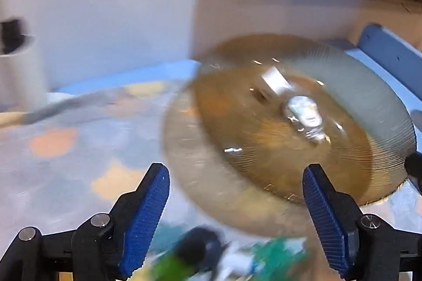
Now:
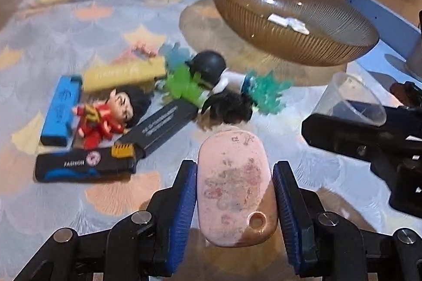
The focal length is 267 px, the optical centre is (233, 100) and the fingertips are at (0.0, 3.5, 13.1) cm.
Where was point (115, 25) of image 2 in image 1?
[80, 169]
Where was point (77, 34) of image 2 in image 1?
[38, 191]
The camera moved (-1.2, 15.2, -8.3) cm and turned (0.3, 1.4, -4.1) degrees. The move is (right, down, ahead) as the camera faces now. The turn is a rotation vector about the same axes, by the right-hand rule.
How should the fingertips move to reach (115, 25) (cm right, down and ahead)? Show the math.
In image 1: (80, 169)
Lens distortion: too large to triangulate
Depth ≈ 30.8 cm
Right of the camera ≈ -15.0 cm
Down from the camera ≈ -9.5 cm
From the fingertips = (right, down, depth) - fingertips = (-15.0, -9.5, 30.8) - (0.0, 3.5, 13.1) = (-15.0, -13.0, 17.7) cm
Between the fingers? no
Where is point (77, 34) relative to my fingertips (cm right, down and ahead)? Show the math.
In image 1: (38, 191)
Lens distortion: too large to triangulate
Depth ≈ 27.3 cm
Right of the camera ≈ -18.6 cm
Down from the camera ≈ -7.9 cm
From the fingertips = (right, down, depth) - fingertips = (-18.6, -7.9, 27.3) - (0.0, 3.5, 13.1) = (-18.6, -11.4, 14.2) cm
Between the fingers? no
